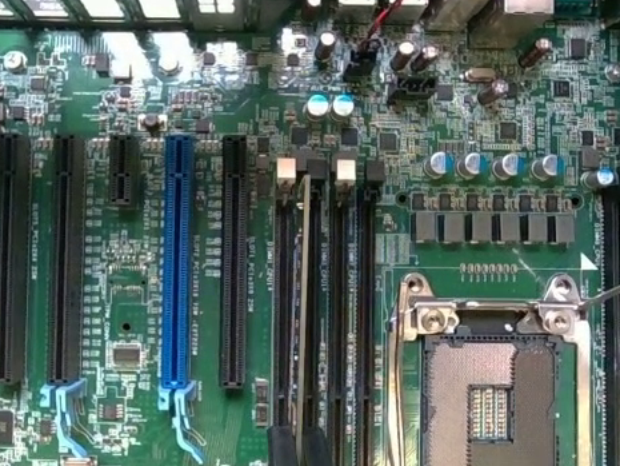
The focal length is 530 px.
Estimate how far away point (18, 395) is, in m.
0.193
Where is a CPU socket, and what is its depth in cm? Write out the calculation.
Location: (492, 402)
Edge pixels: (421, 409), (553, 415)
Size in the image = sqrt((553 - 421)^2 + (415 - 409)^2) = 132 px
Physical size: about 4.9 cm
Depth = focal length * physical size / size in the image = 530 * 4.9 / 132 = 19.7 cm
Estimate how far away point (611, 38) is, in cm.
20.1
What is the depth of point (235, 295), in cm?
19.1
